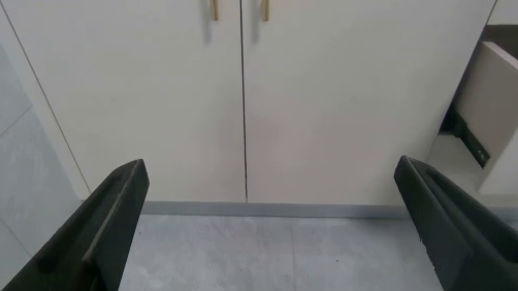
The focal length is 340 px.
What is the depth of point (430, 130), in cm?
72.2
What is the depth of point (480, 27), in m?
0.573
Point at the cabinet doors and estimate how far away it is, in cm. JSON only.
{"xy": [250, 87], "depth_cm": 66.5}
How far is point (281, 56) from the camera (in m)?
0.619
